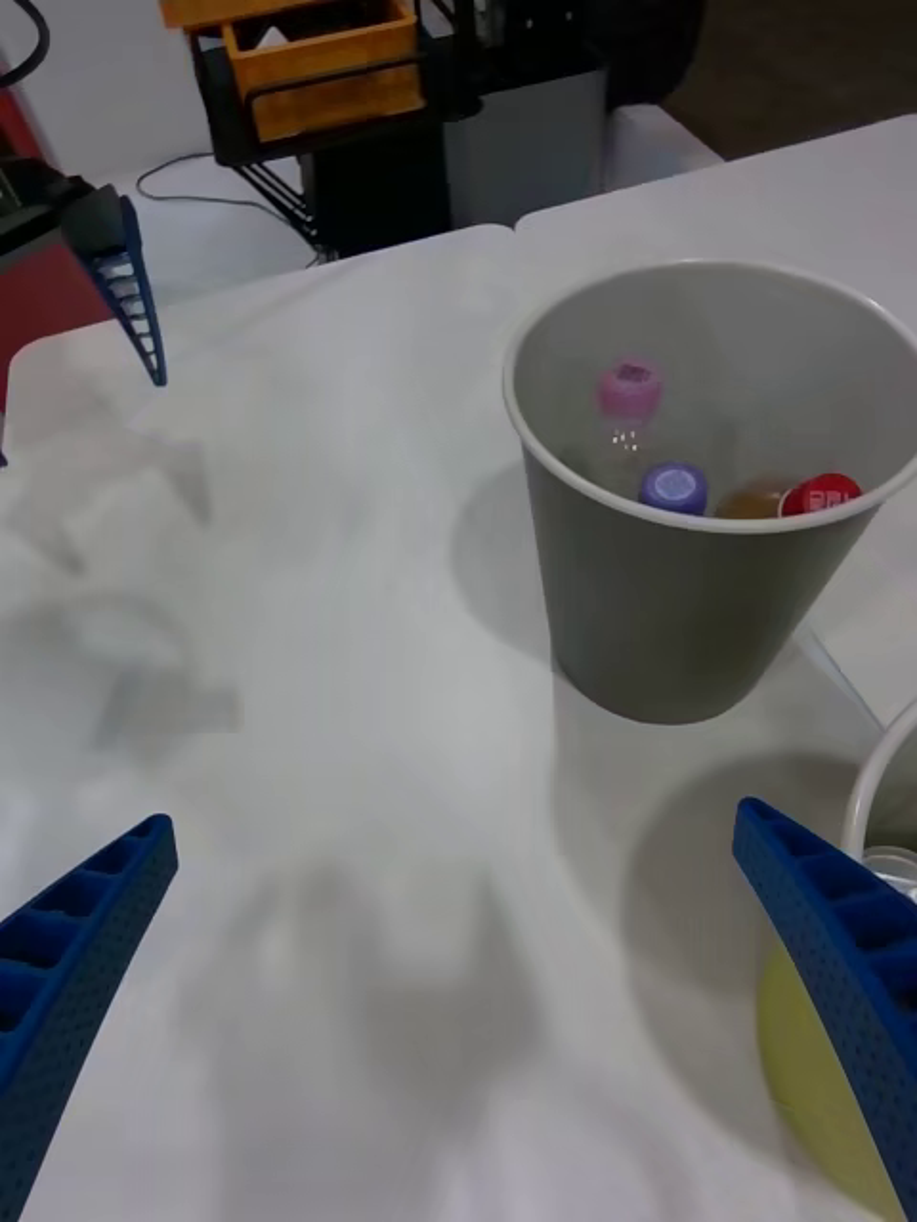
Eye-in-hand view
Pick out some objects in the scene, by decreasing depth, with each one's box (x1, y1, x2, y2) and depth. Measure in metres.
bottle with red cap: [714, 474, 862, 519], 0.482 m
bottle with pink cap: [596, 359, 663, 496], 0.443 m
gray bucket: [504, 262, 917, 724], 0.385 m

